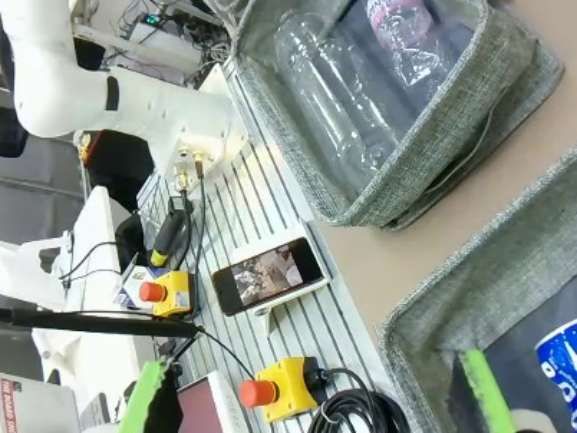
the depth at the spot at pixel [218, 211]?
Roughly 95.2 centimeters.
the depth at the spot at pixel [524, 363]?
Roughly 34.9 centimeters.
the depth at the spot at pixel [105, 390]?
Roughly 99.1 centimeters.
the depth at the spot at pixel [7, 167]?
Roughly 353.9 centimeters.
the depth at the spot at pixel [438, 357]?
Roughly 38.5 centimeters.
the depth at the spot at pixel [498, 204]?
Roughly 39.4 centimeters.
